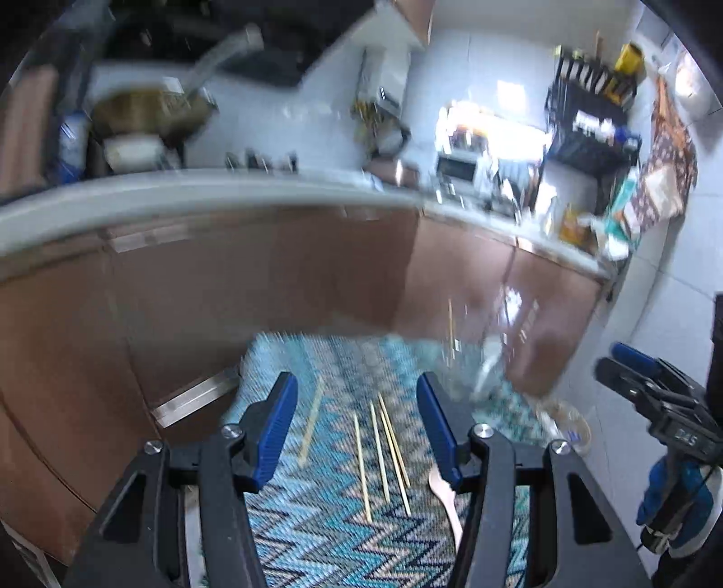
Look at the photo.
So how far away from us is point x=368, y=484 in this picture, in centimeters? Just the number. 32.7
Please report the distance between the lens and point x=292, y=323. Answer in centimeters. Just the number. 67.5
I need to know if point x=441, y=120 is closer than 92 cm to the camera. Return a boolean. False
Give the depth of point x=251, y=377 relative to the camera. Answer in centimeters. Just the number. 47.5
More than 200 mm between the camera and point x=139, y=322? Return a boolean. True
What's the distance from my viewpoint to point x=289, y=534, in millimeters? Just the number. 238
